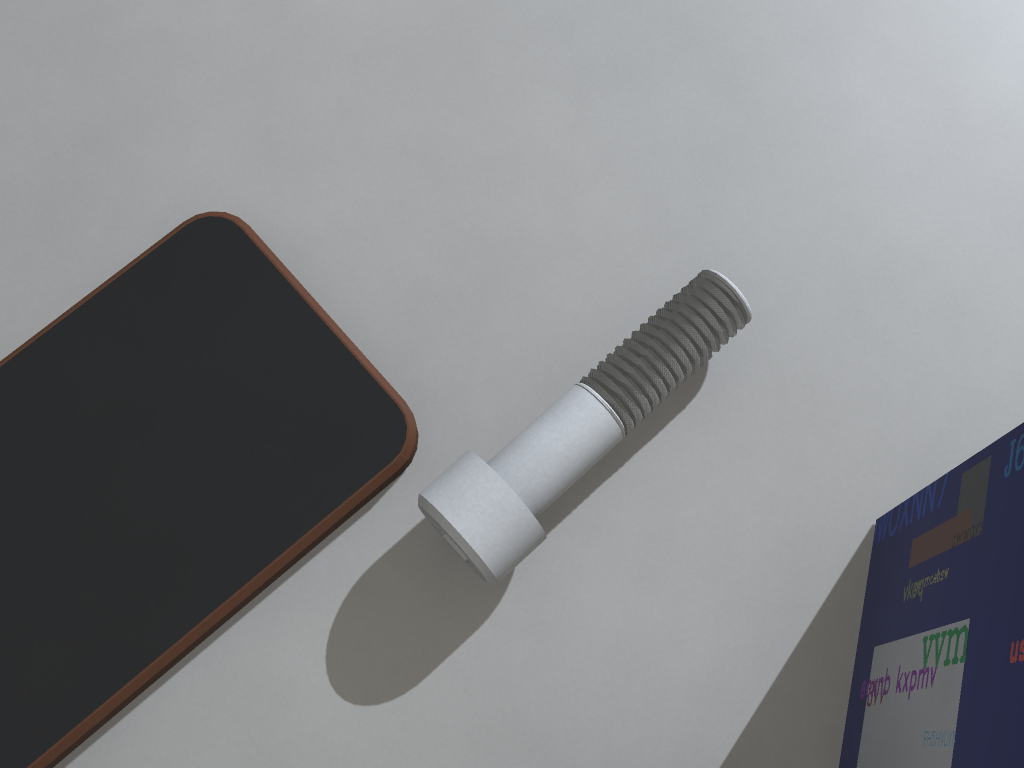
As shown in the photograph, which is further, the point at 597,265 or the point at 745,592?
the point at 597,265

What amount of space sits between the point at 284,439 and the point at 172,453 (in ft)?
0.080

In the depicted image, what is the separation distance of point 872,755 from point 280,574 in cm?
12.5

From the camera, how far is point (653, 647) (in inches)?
10.27

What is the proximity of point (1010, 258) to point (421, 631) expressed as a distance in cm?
16.0

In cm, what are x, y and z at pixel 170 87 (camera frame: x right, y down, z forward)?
(-8.4, -7.3, 30.0)

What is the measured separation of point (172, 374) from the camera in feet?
0.888

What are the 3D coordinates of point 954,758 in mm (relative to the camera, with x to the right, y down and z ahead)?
(67, 57, 186)

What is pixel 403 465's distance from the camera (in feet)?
0.875

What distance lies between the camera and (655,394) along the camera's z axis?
0.260 m

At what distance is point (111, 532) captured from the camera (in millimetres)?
261

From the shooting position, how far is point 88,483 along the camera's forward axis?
26.4 cm

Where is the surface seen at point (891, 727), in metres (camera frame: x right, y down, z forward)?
(0.069, 0.062, 0.222)

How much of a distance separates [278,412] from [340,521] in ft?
0.090

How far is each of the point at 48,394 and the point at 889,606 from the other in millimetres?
183

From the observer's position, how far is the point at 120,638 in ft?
0.834

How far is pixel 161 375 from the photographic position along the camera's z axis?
271 millimetres

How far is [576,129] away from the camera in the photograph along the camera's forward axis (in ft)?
0.972

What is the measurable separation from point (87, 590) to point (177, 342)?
0.057m

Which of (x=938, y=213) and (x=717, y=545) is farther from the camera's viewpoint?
(x=938, y=213)
